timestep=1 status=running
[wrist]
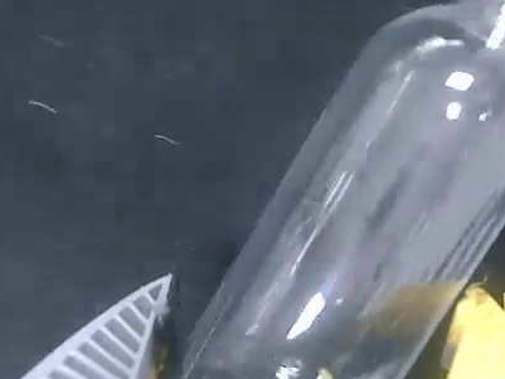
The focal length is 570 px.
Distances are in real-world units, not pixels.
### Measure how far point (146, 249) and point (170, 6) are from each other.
The 3D distance between point (146, 249) and point (170, 6) comes to 58 mm.

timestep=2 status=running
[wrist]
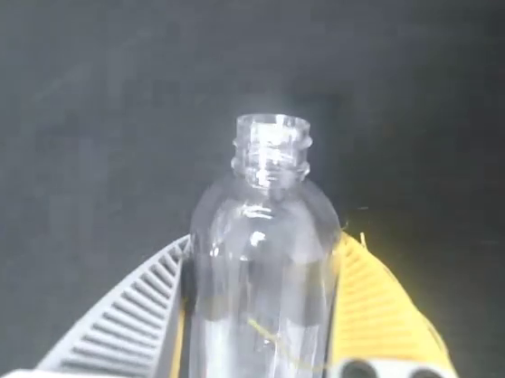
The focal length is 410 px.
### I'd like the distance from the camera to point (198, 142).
Point (198, 142) appears at a camera distance of 130 mm.

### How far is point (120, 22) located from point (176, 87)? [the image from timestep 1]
The real-world distance between point (120, 22) and point (176, 87) is approximately 19 mm.

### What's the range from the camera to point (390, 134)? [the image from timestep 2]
The range from the camera to point (390, 134) is 127 mm.

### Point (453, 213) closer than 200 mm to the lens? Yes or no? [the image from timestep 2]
yes

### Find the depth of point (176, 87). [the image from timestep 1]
Point (176, 87) appears at a camera distance of 137 mm.

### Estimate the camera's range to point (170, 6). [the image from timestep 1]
The distance between the camera and point (170, 6) comes out to 135 mm.

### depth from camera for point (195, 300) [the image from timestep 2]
Point (195, 300) appears at a camera distance of 108 mm.

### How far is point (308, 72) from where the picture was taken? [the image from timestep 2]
Seen from the camera, point (308, 72) lies at a depth of 122 mm.

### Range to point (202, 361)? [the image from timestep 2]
The estimated depth of point (202, 361) from the camera is 107 mm.

